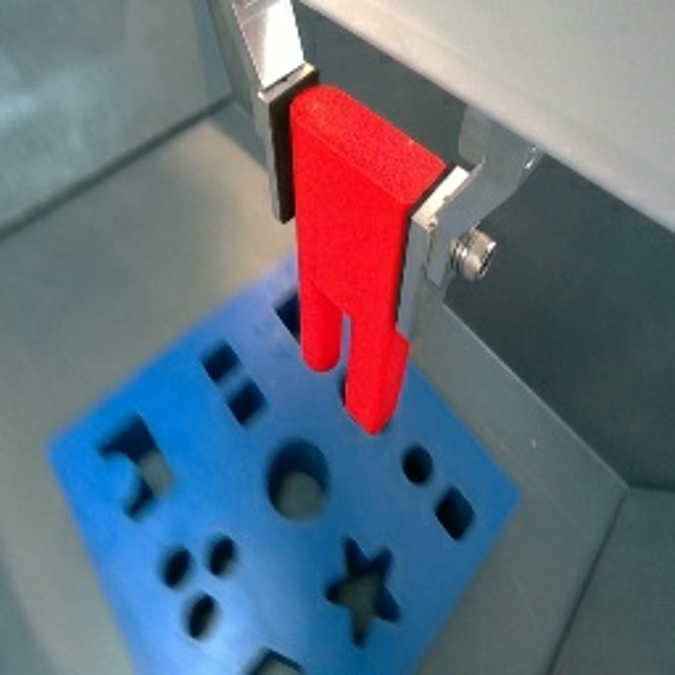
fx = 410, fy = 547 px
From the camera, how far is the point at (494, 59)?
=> 0.071 m
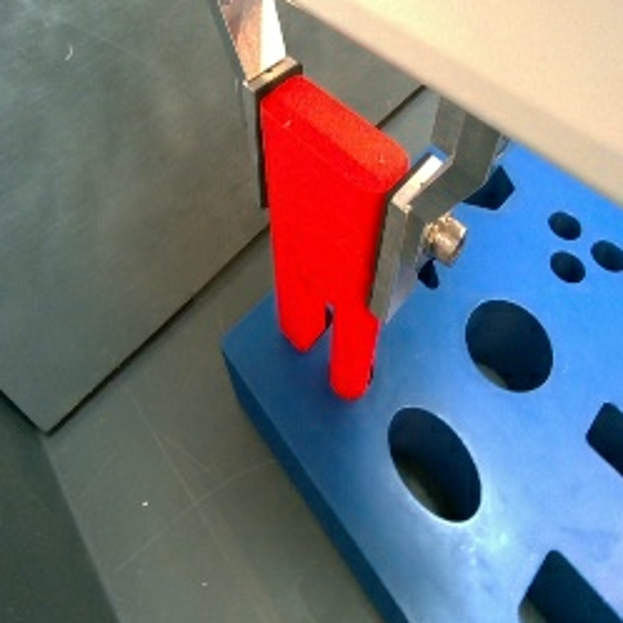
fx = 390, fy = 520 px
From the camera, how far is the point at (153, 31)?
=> 0.266 m
